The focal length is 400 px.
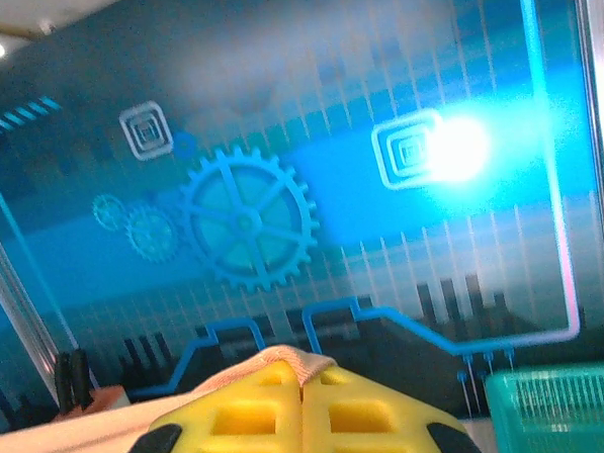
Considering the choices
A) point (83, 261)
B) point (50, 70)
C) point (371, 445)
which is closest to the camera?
point (371, 445)

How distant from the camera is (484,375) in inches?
29.57

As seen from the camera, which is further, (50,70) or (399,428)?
(50,70)

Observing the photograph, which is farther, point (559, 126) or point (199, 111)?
point (199, 111)

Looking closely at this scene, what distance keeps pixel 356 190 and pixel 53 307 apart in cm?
76.5

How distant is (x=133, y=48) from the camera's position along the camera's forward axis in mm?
702

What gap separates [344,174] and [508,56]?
30.2 cm

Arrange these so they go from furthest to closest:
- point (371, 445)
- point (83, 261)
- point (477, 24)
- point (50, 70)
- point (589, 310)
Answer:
point (83, 261)
point (50, 70)
point (589, 310)
point (477, 24)
point (371, 445)

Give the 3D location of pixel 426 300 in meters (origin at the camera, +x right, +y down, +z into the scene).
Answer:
(0.230, 0.138, 0.733)

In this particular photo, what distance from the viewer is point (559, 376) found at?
66.9 centimetres

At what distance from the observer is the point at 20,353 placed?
2.961 ft

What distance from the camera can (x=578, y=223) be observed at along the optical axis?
63.7 cm

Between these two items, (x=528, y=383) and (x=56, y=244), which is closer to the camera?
(x=528, y=383)

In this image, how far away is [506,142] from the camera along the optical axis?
62.6 cm

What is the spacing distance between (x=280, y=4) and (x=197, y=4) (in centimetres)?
14.2

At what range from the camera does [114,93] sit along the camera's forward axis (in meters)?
0.73

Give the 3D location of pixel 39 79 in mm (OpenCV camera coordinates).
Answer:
(-504, -283, 752)

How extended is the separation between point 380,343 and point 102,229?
24.49 inches

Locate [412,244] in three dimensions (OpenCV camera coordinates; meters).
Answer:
(0.196, 0.032, 0.708)

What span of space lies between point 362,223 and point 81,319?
696mm

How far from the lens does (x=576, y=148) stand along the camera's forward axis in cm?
60.6

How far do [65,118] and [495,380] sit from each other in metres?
0.95

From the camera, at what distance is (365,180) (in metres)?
0.69
